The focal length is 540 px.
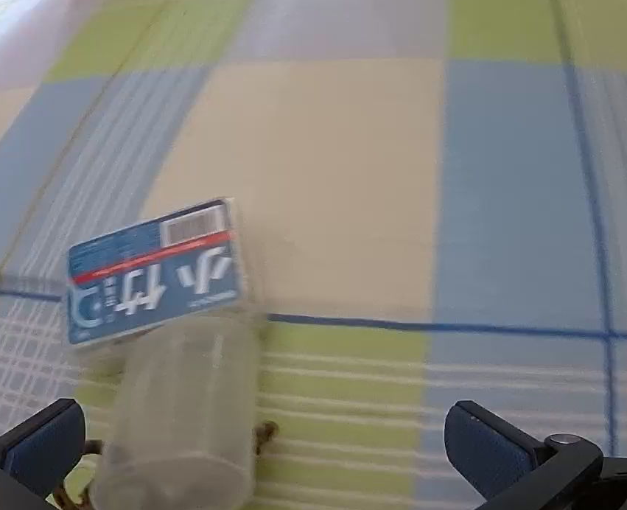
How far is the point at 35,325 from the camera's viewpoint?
0.242 meters

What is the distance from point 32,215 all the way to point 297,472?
208mm

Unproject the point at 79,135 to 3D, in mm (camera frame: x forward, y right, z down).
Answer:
(316, -144, -76)

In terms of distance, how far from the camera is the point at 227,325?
199 mm

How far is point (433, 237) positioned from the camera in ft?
0.777

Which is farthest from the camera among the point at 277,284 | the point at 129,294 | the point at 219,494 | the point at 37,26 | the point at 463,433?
the point at 37,26

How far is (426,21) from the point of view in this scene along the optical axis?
32.8 centimetres

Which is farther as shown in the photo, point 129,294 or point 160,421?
point 129,294

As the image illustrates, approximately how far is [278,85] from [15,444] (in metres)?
0.262

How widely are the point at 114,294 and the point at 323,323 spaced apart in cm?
8.5

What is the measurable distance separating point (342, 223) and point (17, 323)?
6.58 inches

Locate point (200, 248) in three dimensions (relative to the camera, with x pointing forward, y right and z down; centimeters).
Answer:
(21.4, -4.4, -0.3)

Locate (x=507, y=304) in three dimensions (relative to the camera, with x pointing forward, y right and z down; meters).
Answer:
(0.215, 0.079, 0.019)

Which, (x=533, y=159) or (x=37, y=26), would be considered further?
(x=37, y=26)

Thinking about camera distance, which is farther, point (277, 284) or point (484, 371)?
point (277, 284)

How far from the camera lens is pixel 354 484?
0.604ft

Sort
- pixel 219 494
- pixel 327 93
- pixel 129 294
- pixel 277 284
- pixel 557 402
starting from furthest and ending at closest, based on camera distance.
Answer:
1. pixel 327 93
2. pixel 277 284
3. pixel 129 294
4. pixel 557 402
5. pixel 219 494

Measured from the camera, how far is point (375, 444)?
0.191m

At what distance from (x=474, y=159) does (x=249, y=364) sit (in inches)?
5.84

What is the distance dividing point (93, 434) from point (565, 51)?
1.078ft

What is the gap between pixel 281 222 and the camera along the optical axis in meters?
0.254

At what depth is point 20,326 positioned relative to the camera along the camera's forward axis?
243 mm

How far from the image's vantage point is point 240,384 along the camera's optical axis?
177 mm
